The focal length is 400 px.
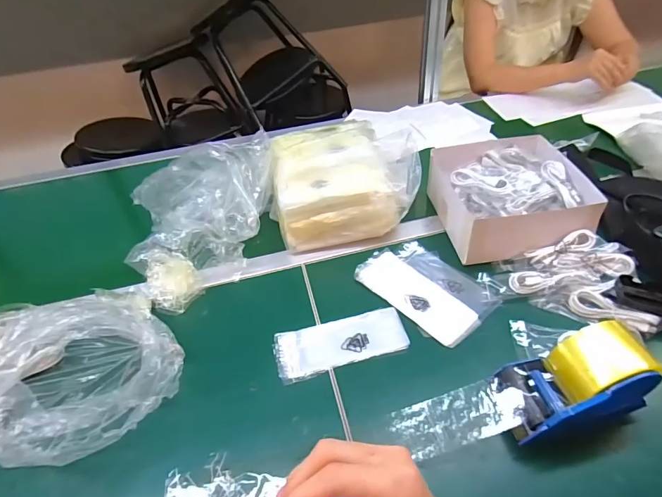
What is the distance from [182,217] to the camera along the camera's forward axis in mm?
639

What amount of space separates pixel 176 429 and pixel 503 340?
0.436 metres

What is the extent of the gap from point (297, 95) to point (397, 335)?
4.433 feet

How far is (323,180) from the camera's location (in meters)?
0.629

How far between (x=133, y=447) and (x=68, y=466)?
2.59 inches

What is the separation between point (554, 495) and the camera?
382mm

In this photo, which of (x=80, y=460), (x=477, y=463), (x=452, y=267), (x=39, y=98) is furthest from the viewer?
(x=39, y=98)

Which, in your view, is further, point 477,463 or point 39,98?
point 39,98

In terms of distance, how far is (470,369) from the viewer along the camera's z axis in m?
0.484

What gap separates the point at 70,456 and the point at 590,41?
5.115 feet

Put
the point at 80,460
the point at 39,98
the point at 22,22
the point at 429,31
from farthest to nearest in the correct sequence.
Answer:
the point at 39,98
the point at 22,22
the point at 429,31
the point at 80,460

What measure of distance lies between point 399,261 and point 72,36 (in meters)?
1.666

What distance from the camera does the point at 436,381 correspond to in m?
0.478

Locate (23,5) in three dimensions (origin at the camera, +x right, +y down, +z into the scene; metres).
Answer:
(-1.075, -0.850, 1.435)

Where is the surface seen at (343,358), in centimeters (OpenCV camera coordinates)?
(1.7, 14.3, 51.8)

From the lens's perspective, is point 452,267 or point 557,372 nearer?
point 557,372

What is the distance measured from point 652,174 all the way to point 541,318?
45.2cm

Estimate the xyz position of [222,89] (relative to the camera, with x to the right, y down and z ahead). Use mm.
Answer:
(-400, -592, 1497)

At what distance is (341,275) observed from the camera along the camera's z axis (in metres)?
0.618

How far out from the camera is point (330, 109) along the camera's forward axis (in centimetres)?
175.1

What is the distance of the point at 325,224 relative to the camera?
0.638 meters

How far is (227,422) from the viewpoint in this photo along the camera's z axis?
520 millimetres
